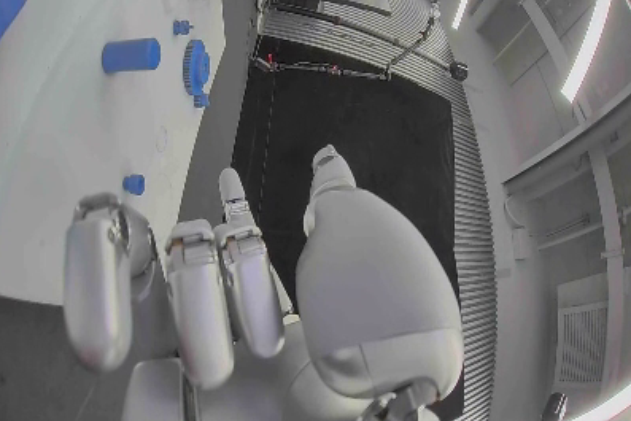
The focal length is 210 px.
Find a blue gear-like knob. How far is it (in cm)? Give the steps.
Position in the image: (194, 69)
Edge pixels: (196, 40), (196, 107)
Size in the image = 107 - 40 = 67 px
Actual size ≈ 7.7 cm
Depth = focal length · actual size / size in the image = 210 · 7.7 / 67 = 24.1 cm
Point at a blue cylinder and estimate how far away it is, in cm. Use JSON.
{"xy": [131, 56], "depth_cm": 9.3}
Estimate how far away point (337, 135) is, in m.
1.168
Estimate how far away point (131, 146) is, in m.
0.145
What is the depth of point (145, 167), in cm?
17.4
